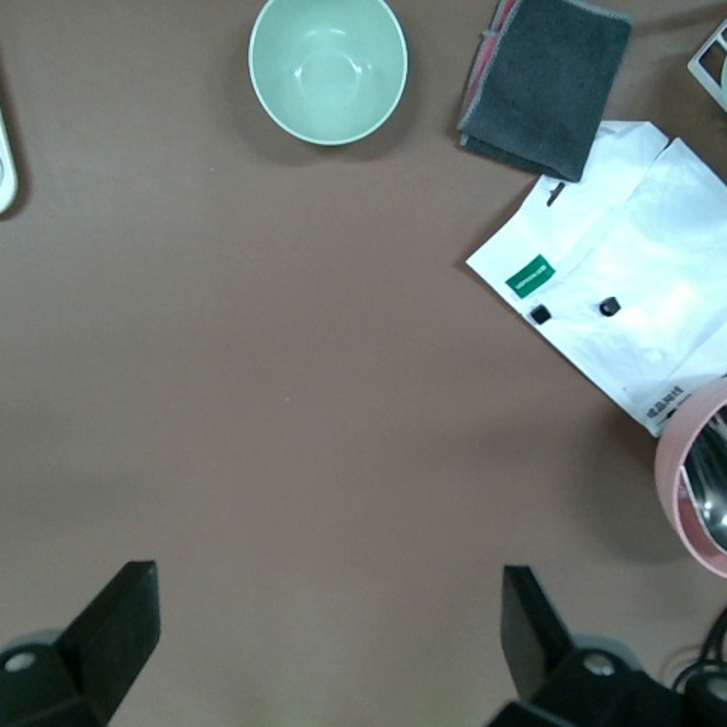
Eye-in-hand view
In the direction the gripper is pointing, how far off is the pale green bowl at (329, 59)?
35.3 centimetres.
As seen by the hand camera, should the hand move up or down to line up on the pale green bowl?
Up.
Which way, and how far, should the hand shift sideways to be centered on the pale green bowl?
Left: 2.4 centimetres.
